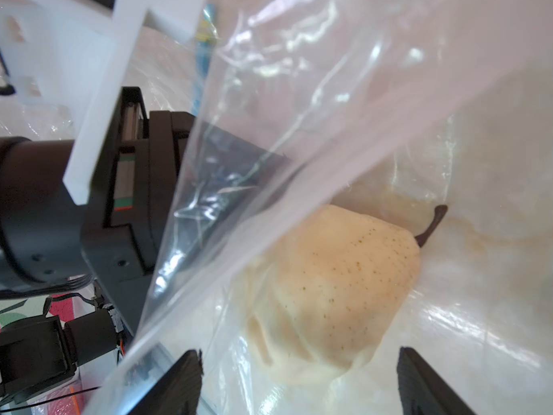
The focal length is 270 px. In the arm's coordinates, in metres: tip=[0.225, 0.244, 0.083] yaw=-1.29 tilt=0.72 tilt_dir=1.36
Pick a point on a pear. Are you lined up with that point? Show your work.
Pear: at (335, 287)
Where the gripper would land if lowered straight down: (311, 353)
Gap right in the image ≈ 0.003 m
Gap up in the image ≈ 0.022 m
Image right, in the arm's axes = (cos(yaw), sin(yaw)) = (cos(-1.29), sin(-1.29)) = (0.277, -0.961)
Image up, in the arm's axes = (-sin(yaw), cos(yaw)) = (0.961, 0.277)
Move = gap right × image right + gap up × image up = 0.003 × (0.277, -0.961) + 0.022 × (0.961, 0.277) = (0.022, 0.003) m
New position = tip + move = (0.225, 0.244) + (0.022, 0.003) = (0.247, 0.247) m
Distance to move = √(0.022² + 0.003²) = 0.022 m
Lined up (within 0.02 m)? 0.022 ≥ 0.02, so no
